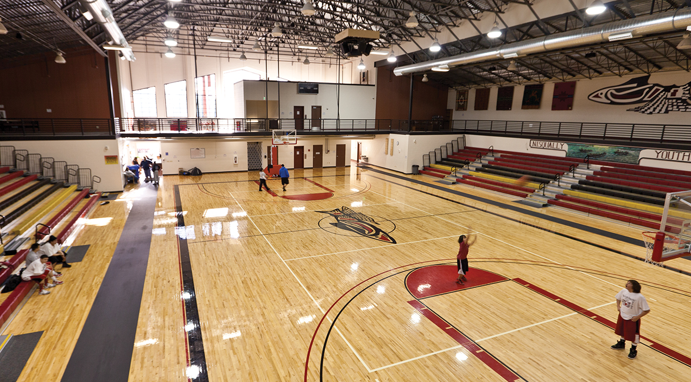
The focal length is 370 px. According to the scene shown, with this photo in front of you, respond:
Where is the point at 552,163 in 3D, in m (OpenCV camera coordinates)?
(11.52, -1.55, 20.19)

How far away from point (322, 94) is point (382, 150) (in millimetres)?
6246

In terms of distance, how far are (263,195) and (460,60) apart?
1169 centimetres

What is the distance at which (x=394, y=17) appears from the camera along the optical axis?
19.9m

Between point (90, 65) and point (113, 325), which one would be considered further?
point (90, 65)

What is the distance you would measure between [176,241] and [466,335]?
29.8ft

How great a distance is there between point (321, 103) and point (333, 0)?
9.94 meters

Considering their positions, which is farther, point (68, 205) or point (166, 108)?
point (166, 108)

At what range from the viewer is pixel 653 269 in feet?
32.9

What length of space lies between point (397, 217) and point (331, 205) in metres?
3.31

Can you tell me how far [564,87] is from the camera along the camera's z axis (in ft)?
75.6

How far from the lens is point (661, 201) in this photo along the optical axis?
14.5 m

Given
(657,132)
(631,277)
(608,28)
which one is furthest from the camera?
(657,132)

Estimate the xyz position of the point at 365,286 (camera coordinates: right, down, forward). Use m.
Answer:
(0.46, 2.27, 8.64)

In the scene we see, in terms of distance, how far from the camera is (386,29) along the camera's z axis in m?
21.3

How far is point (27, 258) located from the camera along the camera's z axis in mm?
8266

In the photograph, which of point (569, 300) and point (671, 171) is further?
point (671, 171)

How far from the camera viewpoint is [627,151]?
57.6ft

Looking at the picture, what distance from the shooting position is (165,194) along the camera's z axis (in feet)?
60.9

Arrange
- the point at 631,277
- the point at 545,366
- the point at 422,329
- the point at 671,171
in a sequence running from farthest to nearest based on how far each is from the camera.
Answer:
the point at 671,171 → the point at 631,277 → the point at 422,329 → the point at 545,366

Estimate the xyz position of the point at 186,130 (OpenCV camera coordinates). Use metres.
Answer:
(-10.24, -3.90, 23.87)

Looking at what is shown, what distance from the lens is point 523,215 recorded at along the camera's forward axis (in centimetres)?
1560

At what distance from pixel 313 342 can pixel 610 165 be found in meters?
18.5
